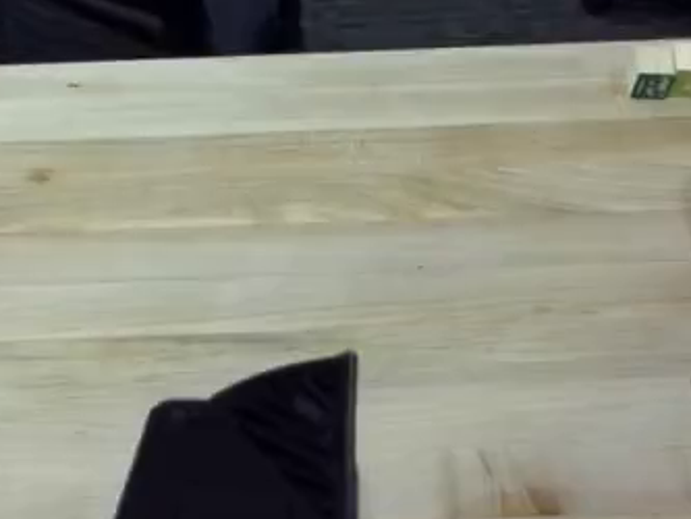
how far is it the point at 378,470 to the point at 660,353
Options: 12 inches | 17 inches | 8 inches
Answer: 8 inches
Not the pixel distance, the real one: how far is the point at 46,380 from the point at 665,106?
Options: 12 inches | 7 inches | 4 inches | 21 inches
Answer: 21 inches
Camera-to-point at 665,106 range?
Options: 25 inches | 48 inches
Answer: 25 inches
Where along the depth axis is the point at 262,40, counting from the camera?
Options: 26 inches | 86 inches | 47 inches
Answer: 47 inches
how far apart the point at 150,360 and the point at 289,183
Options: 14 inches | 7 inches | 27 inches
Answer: 7 inches
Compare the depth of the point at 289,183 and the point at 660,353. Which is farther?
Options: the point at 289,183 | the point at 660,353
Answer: the point at 289,183
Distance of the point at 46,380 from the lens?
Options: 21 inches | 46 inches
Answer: 21 inches
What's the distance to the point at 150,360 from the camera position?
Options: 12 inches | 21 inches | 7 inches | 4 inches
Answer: 21 inches
